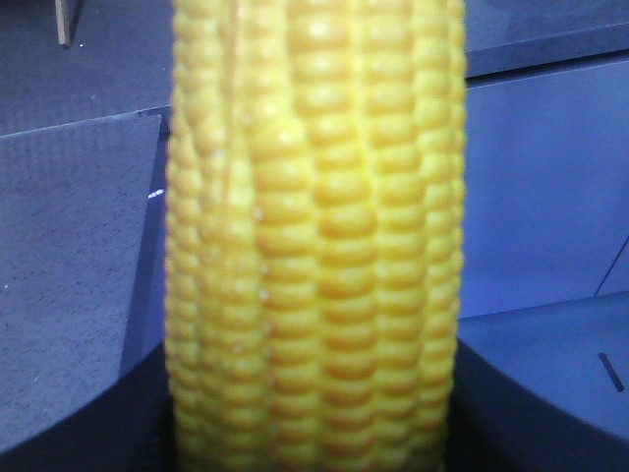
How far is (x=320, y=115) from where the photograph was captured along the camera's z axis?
0.069m

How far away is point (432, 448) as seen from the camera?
0.083 meters

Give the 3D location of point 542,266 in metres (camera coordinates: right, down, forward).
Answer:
(0.512, 0.111, 1.054)

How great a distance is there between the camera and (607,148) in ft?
2.612

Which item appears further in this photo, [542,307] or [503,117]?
[542,307]

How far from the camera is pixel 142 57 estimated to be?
0.709 meters

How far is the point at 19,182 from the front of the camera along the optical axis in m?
0.555

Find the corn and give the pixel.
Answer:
(314, 256)

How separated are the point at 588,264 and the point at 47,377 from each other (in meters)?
1.067

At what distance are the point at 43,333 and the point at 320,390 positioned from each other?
409 millimetres

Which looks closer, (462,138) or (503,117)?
(462,138)

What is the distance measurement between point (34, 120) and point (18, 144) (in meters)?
0.048

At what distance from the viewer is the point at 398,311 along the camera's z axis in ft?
0.247

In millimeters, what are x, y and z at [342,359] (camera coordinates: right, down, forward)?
(6, 22, 74)

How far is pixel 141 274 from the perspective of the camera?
457mm

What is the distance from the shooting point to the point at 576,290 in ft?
3.784

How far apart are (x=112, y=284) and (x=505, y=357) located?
104.8 centimetres

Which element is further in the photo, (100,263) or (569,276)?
(569,276)
